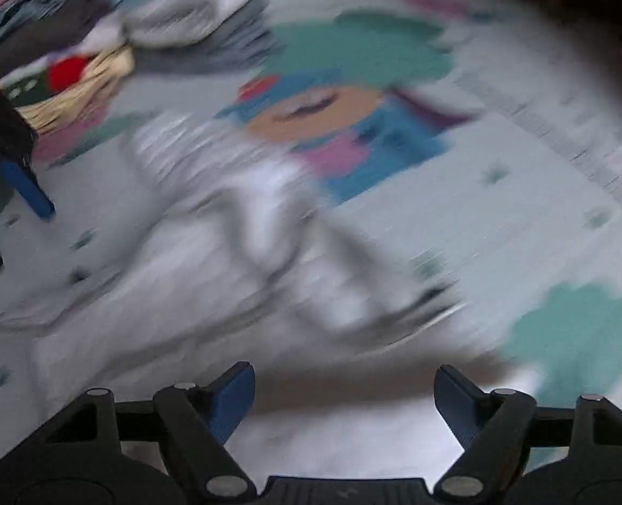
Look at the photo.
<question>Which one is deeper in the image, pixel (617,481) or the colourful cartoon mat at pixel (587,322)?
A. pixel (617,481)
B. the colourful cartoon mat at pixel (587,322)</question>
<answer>B</answer>
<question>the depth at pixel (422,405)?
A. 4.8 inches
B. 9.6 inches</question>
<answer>B</answer>
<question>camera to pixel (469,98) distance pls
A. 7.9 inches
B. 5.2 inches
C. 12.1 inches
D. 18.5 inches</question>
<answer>D</answer>
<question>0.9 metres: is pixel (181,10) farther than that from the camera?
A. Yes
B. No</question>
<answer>B</answer>
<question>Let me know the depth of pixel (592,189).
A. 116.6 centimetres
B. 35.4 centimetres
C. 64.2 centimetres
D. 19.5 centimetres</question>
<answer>B</answer>
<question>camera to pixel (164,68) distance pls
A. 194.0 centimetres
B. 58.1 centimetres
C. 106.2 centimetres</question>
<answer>B</answer>
